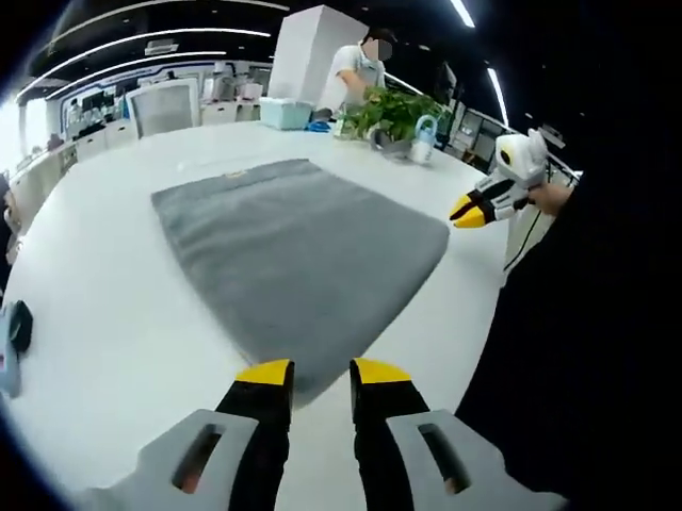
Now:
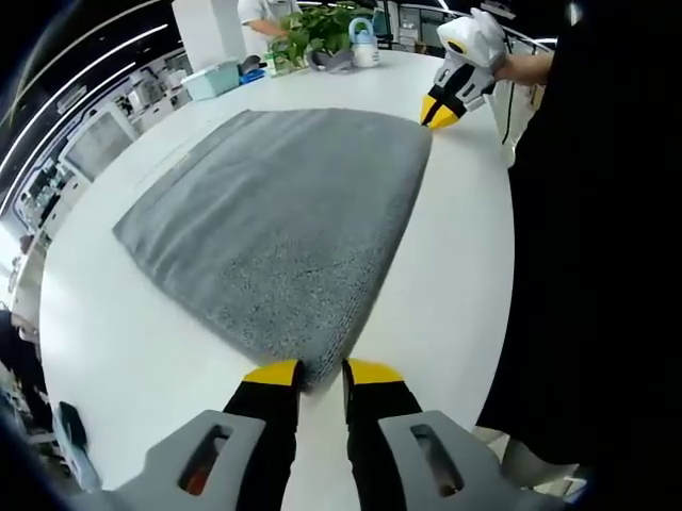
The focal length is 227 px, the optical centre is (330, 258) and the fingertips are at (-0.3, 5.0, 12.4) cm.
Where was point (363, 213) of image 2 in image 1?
[373, 290]
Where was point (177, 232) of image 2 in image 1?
[216, 233]
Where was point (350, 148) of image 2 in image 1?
[380, 234]
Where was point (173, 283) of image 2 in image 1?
[199, 273]
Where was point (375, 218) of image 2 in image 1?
[381, 298]
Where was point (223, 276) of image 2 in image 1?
[246, 289]
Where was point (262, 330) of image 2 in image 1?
[268, 344]
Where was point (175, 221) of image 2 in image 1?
[217, 224]
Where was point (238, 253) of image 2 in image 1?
[266, 278]
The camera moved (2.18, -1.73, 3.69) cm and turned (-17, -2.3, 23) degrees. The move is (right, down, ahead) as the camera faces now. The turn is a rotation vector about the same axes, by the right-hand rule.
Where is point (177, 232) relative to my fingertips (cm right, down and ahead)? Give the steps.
Same point in image 1: (216, 233)
Lens distortion: too large to triangulate
Depth ≈ 19.3 cm
Right of the camera ≈ -15.7 cm
Down from the camera ≈ -2.7 cm
From the fingertips = (right, down, depth) - fingertips = (-15.7, -2.7, 19.3) - (-0.3, 5.0, 12.4) = (-15.4, -7.7, 6.9) cm
Between the fingers? no
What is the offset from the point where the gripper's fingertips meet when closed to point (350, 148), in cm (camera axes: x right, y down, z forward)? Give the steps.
Same point in image 1: (380, 234)
Lens distortion: small
Without the rotation = (380, 234) rotated by (17, 2.3, -23) degrees = (365, 141)
Disparity in x = 365 - 350 = 15 px
Pixels from centre = 365 - 330 = 35 px
Depth = (focal length · move right - pixels from centre · move ahead) / disparity = (227 · 2.18 - 35 · 3.69) / 15 = (494.86 - 129.15) / 15 = 365.71 / 15 = 24.4 cm
Right of the camera ≈ 2.3 cm
Down from the camera ≈ -13.0 cm
From the fingertips = (right, down, depth) - fingertips = (2.3, -13.0, 24.4) - (-0.3, 5.0, 12.4) = (2.6, -18.0, 12.0) cm
Between the fingers? no
